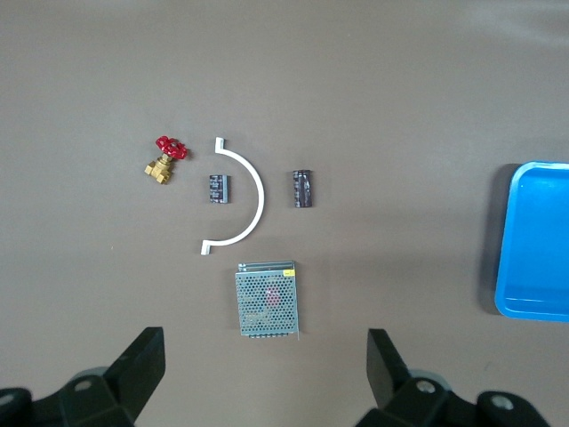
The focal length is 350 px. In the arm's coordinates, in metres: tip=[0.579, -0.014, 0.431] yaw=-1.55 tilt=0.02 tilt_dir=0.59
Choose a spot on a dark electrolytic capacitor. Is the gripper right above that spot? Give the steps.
Dark electrolytic capacitor: pixel (303, 186)
Going straight down, the gripper lands at: (285, 235)
Error right in the image ≈ 0.032 m
Error up in the image ≈ 0.084 m
Image right, in the arm's axes = (cos(yaw), sin(yaw)) = (cos(-1.55), sin(-1.55)) = (0.021, -1.000)
Image up, in the arm's axes = (-sin(yaw), cos(yaw)) = (1.000, 0.021)
Move = error right · image right + error up · image up = 0.032 · (0.021, -1.000) + 0.084 · (1.000, 0.021) = (0.085, -0.030) m
Goal = tip + move = (0.579, -0.014) + (0.085, -0.030) = (0.664, -0.044) m
Length of the move = √(0.085² + (-0.030)²) = 0.090 m
Lined up (within 0.02 m)? 0.090 ≥ 0.02, so no
